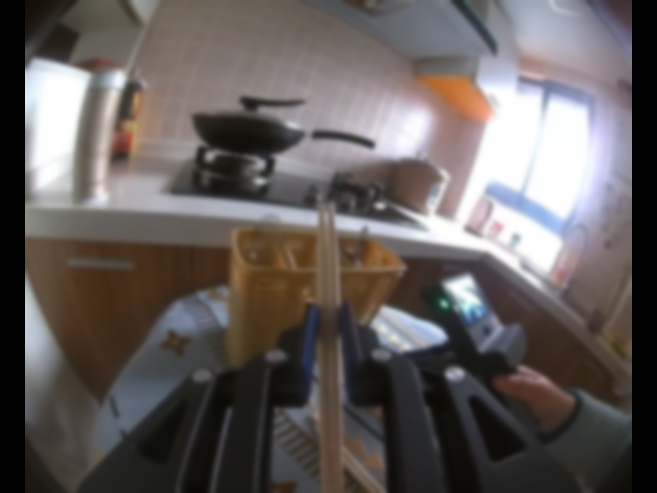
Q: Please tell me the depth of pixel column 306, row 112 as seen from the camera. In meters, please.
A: 0.843m
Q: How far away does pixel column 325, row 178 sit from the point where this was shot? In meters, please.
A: 1.009m
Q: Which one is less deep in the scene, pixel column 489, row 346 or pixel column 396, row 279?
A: pixel column 489, row 346
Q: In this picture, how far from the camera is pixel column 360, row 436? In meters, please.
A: 0.194m
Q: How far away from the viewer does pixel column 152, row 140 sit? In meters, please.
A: 0.609m
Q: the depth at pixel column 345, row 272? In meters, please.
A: 0.218m
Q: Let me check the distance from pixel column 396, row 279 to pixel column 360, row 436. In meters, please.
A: 0.188m
